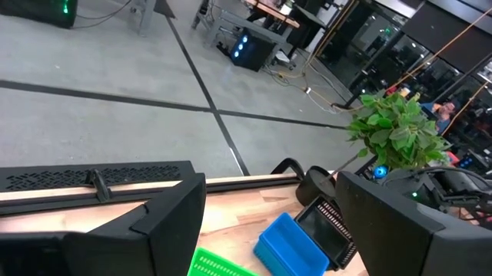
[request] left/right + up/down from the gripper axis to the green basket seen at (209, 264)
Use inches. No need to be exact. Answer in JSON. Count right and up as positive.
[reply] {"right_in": -3, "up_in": -12}
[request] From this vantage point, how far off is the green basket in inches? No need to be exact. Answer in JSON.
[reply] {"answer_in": 18}
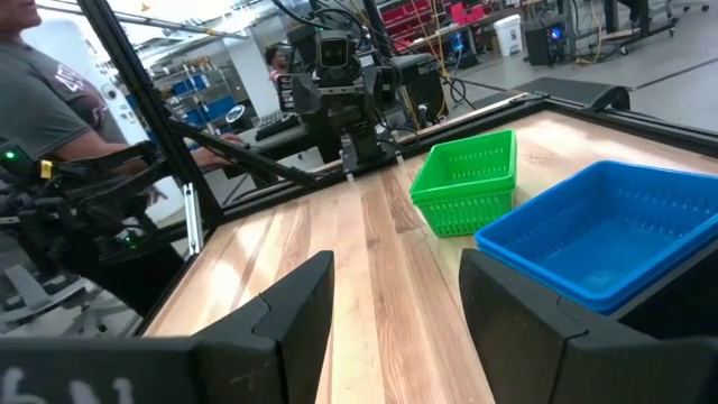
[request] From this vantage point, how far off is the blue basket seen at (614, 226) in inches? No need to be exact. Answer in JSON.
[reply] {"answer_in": 13}
